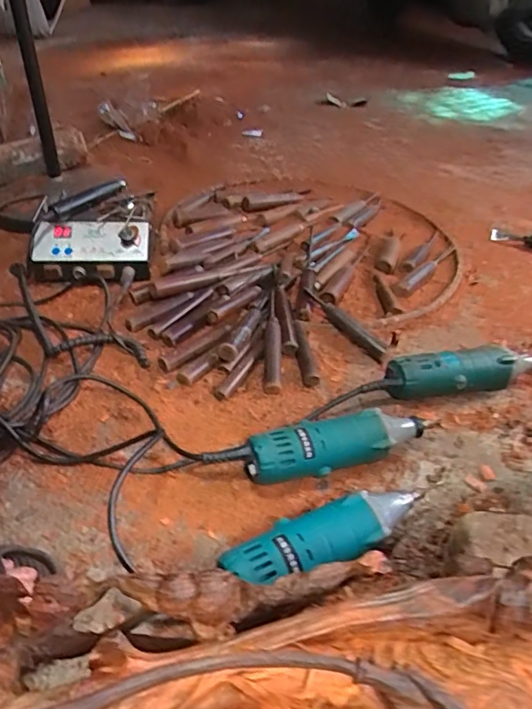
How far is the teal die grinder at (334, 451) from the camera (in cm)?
53.8
